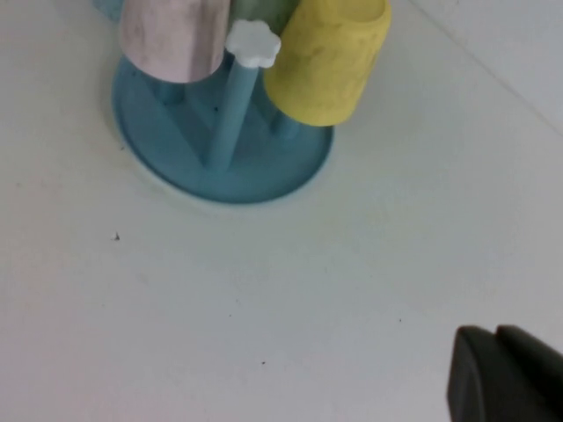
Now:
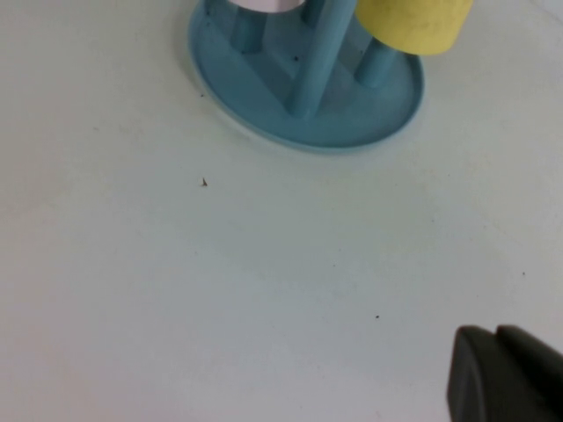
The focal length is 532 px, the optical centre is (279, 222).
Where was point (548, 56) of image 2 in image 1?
[459, 104]
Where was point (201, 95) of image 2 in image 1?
[121, 148]
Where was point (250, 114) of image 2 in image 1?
[166, 168]
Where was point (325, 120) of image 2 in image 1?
[238, 173]
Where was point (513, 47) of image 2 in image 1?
[426, 95]
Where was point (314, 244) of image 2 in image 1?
[214, 295]
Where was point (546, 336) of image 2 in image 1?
[412, 377]
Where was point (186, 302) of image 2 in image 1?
[90, 352]
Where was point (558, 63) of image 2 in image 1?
[467, 111]
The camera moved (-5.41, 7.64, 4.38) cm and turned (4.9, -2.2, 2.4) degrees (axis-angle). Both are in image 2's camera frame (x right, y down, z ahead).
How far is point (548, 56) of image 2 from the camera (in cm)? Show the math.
Same point in image 1: (459, 104)
Lens distortion: small
Corrected for the turn = (459, 104) rotated by (-4.9, 2.2, -2.4) degrees = (475, 142)
Shift in y = 142 − 56 = 86 px
Pixels from centre = 142 − 222 = -80 px
Depth = (focal length × move down − pixels from centre × move ahead) ÷ shift = (532 × 7.64 − (-80) × 4.38) ÷ 86 = (4064.48 − (-350.4)) ÷ 86 = 4414.88 ÷ 86 = 51.3 cm
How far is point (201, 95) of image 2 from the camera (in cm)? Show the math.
Same point in image 1: (121, 148)
Lens distortion: small
Corrected for the turn = (121, 148) rotated by (-4.9, 2.2, -2.4) degrees = (142, 201)
Shift in y = 201 − 95 = 106 px
Pixels from centre = 201 − 222 = -21 px
Depth = (focal length × move down − pixels from centre × move ahead) ÷ shift = (532 × 7.64 − (-21) × 4.38) ÷ 106 = (4064.48 − (-91.98)) ÷ 106 = 4156.46 ÷ 106 = 39.2 cm
